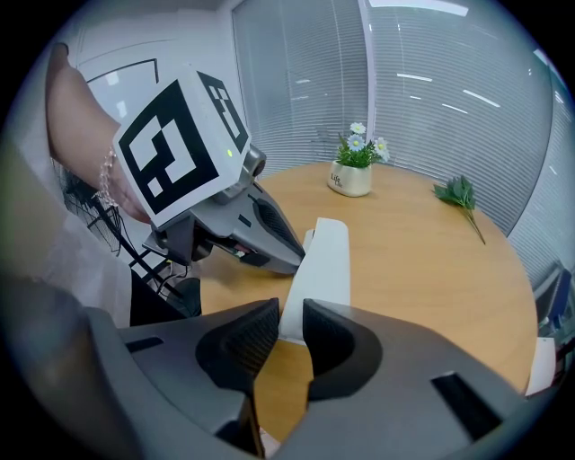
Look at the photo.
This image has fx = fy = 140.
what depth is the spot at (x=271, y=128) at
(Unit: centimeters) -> 103.6 cm
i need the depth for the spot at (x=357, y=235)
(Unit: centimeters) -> 23.5 cm
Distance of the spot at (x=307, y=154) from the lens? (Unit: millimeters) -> 1003 mm
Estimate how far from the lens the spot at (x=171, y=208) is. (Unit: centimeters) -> 8.2 cm
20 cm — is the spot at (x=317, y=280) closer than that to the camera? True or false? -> true
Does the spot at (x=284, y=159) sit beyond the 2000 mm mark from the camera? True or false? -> false
